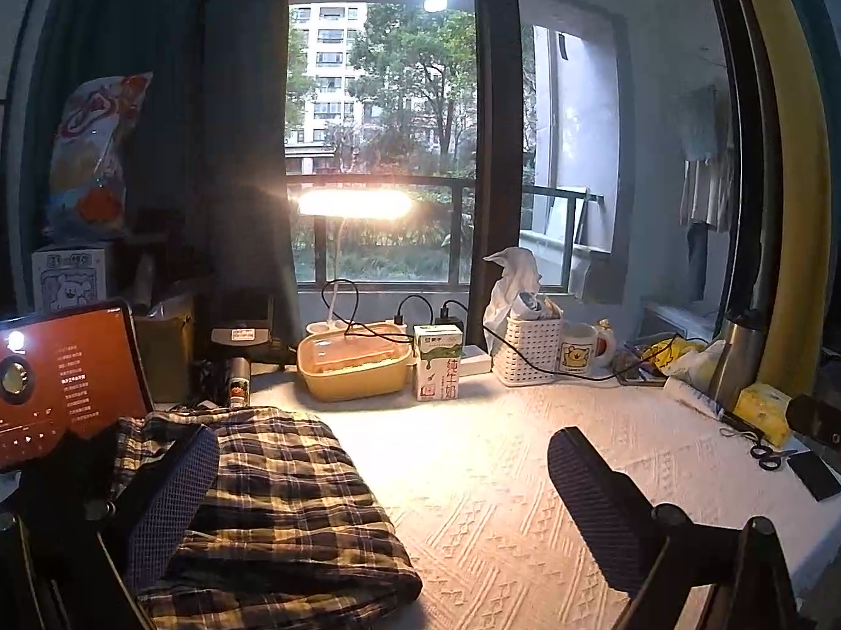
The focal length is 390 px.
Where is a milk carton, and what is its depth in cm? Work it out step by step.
Position in the image: (438, 362)
Edge pixels: (415, 362), (460, 362)
Span in the image = 460 - 415 = 45 px
True span ~ 6.8 cm
Depth = focal length * true span / span in the image = 390 * 6.8 / 45 = 58.9 cm
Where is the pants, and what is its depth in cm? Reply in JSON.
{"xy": [286, 520], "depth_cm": 29.3}
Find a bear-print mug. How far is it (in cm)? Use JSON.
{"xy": [579, 350], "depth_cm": 60.8}
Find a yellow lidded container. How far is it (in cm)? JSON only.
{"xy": [353, 365], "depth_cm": 54.9}
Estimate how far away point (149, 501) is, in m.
0.069
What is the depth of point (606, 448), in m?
0.431
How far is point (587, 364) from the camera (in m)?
0.614
